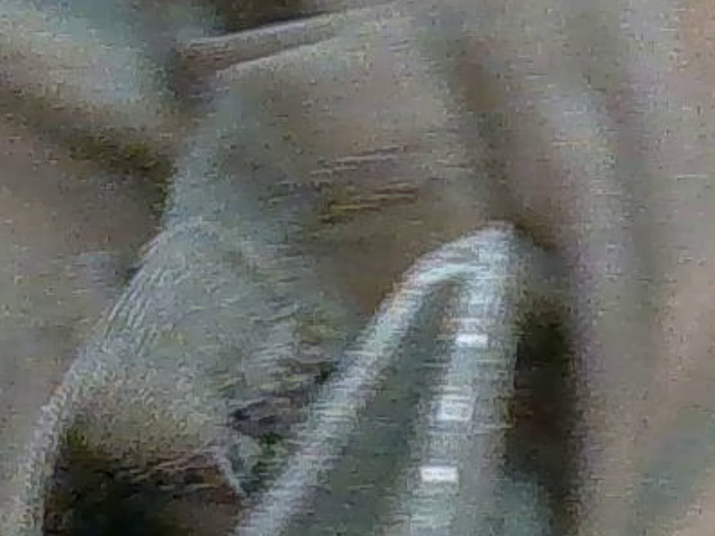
Operator: Using depth, how far is point (x=58, y=214) from point (x=402, y=191)? Use centimetres. Reply in plain English.
Robot: Straight-line distance, point (x=58, y=214) to point (x=402, y=191): 4.4cm.
Operator: how far between point (x=600, y=186) and point (x=550, y=337)
Use centimetres. Reply in plain English.
Robot: The distance of point (x=600, y=186) from point (x=550, y=337) is about 2.5cm.
Operator: Can you tell how far point (x=593, y=531) is from the camera? Use centimetres. Reply in plain English.
Robot: The range from the camera to point (x=593, y=531) is 17.9cm.
Operator: please estimate depth for point (x=470, y=209)
Use centimetres. Reply in plain English.
Robot: Looking through the camera, point (x=470, y=209) is about 17.3cm away.
Operator: How far off is point (x=550, y=337) from whoever took this picture? Use centimetres. Reply in plain English.
Robot: Along the camera's viewing axis, point (x=550, y=337) is 18.0cm out.
Operator: Between point (x=470, y=209) and point (x=607, y=452), what's the distance? Use centimetres. Reply in plain English.
Robot: The Euclidean distance from point (x=470, y=209) to point (x=607, y=452) measures 4.4cm.
Operator: Is point (x=607, y=452) less than 29cm away from where the picture was taken?
Robot: yes
